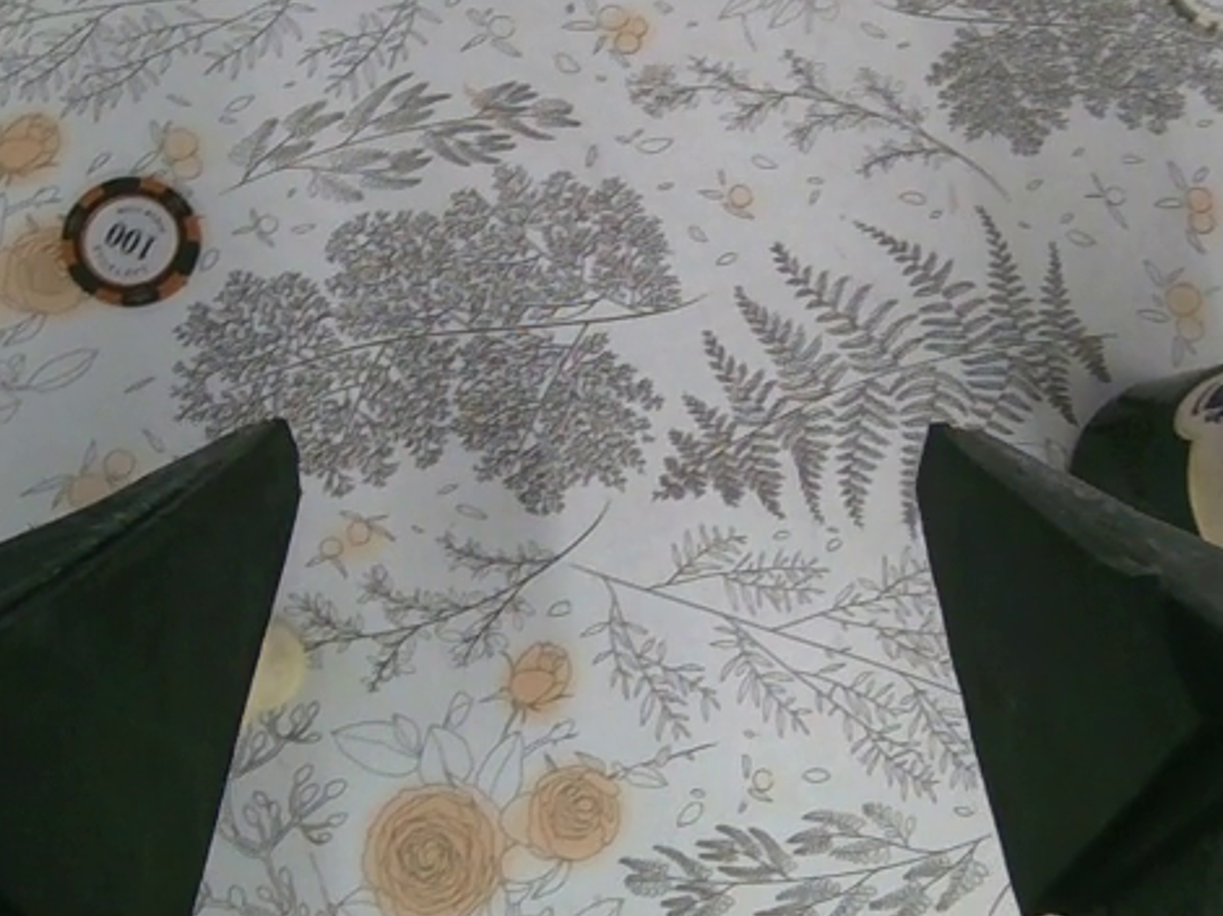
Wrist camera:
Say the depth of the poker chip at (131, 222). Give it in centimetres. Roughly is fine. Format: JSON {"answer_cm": 33}
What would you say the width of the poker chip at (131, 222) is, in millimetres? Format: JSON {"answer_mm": 39}
